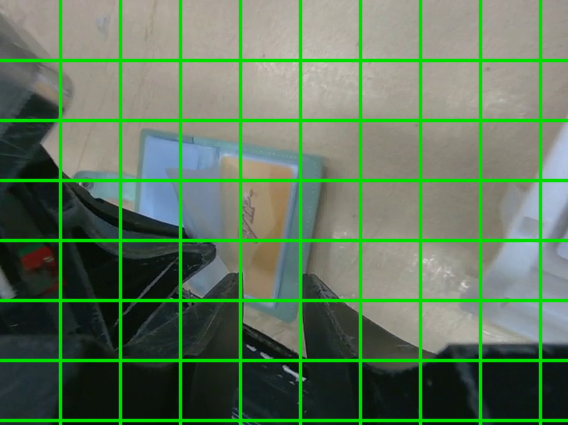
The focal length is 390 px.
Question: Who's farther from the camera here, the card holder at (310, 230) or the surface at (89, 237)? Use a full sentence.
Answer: In terms of distance to the camera, between the card holder at (310, 230) and the surface at (89, 237) the larger belongs to the card holder at (310, 230).

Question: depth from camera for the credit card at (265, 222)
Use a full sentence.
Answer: Relative to the camera, the credit card at (265, 222) sits at a depth of 24.9 cm.

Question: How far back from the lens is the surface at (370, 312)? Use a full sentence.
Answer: The estimated depth of the surface at (370, 312) from the camera is 24.2 cm.

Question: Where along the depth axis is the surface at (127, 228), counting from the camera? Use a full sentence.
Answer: From the lens, the surface at (127, 228) is about 18.1 cm away.

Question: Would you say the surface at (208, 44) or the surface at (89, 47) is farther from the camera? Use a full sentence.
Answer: Ranking the surface at (208, 44) and the surface at (89, 47) by depth, the farther comes out as the surface at (89, 47).

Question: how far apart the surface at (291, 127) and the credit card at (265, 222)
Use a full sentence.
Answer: In the real scene, the surface at (291, 127) and the credit card at (265, 222) are separated by 6.2 cm, point to point.

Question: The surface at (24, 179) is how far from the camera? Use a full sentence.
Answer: From the viewpoint of this photo, the surface at (24, 179) is 12.3 cm away.

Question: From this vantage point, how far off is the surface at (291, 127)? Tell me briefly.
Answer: The depth of the surface at (291, 127) is 24.4 cm.

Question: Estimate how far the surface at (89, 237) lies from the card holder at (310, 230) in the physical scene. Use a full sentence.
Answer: As the crow flies, the card holder at (310, 230) to the surface at (89, 237) is 14.5 cm.

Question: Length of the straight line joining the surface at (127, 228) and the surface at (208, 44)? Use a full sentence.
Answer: The vector from the surface at (127, 228) to the surface at (208, 44) has a length of 14.8 cm.

